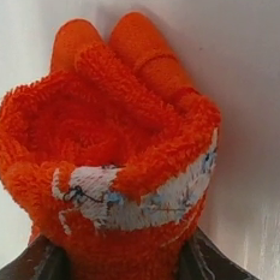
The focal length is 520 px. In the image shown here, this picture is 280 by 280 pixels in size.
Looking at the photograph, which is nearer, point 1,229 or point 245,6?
point 245,6

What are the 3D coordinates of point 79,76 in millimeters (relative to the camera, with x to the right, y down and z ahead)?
(-16, -17, 139)

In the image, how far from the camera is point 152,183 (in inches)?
4.20

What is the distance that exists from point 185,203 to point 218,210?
0.044 meters

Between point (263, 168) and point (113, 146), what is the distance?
40 millimetres

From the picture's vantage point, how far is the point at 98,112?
13.6cm

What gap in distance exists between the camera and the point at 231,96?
5.25 inches

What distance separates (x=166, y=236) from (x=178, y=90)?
0.036 meters

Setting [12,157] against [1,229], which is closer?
[12,157]

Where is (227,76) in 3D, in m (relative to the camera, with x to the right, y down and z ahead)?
(0.022, -0.016, 0.131)

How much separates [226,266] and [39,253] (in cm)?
4.0

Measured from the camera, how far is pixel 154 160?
0.109 m

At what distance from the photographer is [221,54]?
130mm

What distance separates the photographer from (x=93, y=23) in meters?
0.158

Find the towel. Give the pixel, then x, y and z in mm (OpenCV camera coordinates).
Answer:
(102, 133), at (-10, -1, 133)

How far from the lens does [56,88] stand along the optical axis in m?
0.137

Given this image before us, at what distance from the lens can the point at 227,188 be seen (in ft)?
0.486

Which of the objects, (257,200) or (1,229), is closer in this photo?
(257,200)
